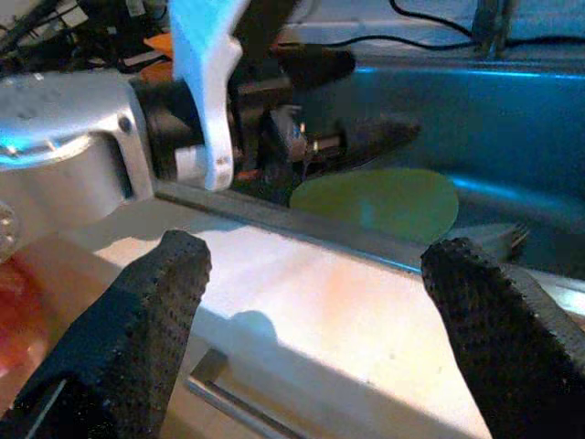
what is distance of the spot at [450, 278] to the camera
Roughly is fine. about 88 millimetres
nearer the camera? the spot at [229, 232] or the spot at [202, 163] the spot at [202, 163]
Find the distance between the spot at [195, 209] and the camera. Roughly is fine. about 267 millimetres
